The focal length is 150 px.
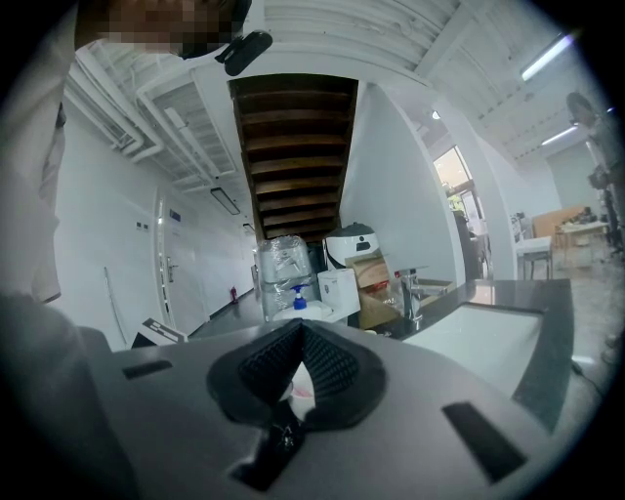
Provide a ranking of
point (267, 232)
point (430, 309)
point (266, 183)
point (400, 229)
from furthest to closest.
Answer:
point (267, 232)
point (266, 183)
point (400, 229)
point (430, 309)

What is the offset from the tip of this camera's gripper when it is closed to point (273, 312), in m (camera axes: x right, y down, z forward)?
(-0.331, 0.546, 1.202)

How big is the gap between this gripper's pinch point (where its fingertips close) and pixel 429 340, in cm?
42.3

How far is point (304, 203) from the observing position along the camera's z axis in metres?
2.00

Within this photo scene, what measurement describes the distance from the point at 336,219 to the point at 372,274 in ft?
4.61

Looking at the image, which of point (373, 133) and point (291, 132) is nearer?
point (373, 133)

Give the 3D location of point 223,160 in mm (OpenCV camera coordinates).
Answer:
(-1342, -1379, 1893)

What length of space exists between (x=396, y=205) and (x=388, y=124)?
764 mm

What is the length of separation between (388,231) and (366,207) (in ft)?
1.40

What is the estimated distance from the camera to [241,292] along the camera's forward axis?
403.8cm

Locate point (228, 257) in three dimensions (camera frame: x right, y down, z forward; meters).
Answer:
(-2.114, 0.203, 3.533)

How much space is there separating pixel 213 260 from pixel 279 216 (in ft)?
5.94

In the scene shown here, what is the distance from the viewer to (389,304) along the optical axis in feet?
2.57

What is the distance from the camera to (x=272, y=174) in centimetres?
164.2

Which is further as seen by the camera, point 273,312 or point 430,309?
point 273,312

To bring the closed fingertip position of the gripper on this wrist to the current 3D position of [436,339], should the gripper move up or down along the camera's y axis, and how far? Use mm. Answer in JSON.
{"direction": "down", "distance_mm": 188}

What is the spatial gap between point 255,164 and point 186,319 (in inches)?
87.24

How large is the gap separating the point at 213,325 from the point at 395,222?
2866 mm

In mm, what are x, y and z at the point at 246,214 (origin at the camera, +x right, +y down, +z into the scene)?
(-1741, -970, 3828)

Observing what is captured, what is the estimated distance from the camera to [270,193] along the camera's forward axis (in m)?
1.87

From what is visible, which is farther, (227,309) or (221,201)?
(227,309)

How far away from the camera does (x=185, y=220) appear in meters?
1.93

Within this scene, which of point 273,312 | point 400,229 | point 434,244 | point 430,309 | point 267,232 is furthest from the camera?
point 267,232

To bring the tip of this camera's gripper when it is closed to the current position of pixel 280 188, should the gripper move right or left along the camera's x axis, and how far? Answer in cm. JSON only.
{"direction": "left", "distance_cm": 36.0}

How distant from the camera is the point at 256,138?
1327 mm

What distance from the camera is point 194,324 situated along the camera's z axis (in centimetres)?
170.2

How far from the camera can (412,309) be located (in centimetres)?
39.4
